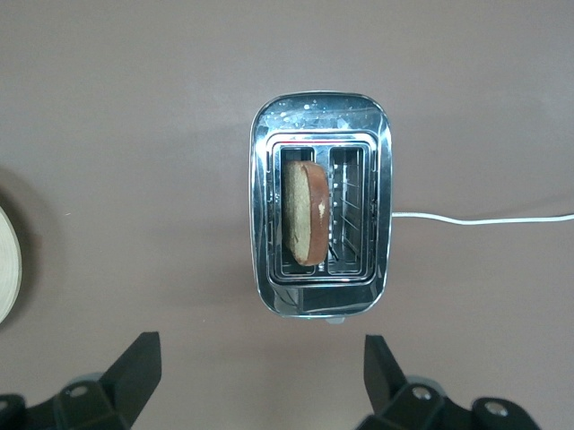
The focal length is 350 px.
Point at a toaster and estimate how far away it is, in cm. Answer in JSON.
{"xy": [335, 130], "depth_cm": 36.1}
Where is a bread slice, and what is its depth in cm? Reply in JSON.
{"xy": [306, 188], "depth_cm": 32.9}
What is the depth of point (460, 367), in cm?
61.0
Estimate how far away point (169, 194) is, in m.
0.550
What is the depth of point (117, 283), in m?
0.570
